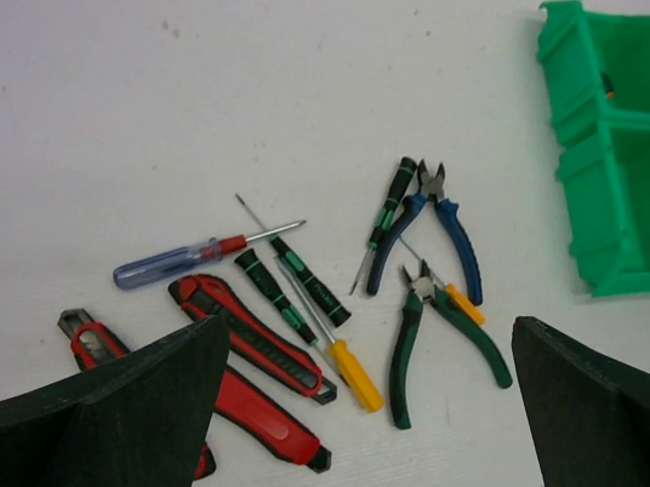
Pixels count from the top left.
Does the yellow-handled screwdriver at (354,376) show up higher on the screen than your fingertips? no
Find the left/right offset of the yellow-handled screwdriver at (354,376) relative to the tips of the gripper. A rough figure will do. left by 2 centimeters
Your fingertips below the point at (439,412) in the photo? no
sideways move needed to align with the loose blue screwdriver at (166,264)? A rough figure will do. left by 17 centimeters
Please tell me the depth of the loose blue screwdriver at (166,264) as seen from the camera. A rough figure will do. about 37 centimeters
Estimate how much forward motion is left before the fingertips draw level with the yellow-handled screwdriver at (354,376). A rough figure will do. about 10 centimeters
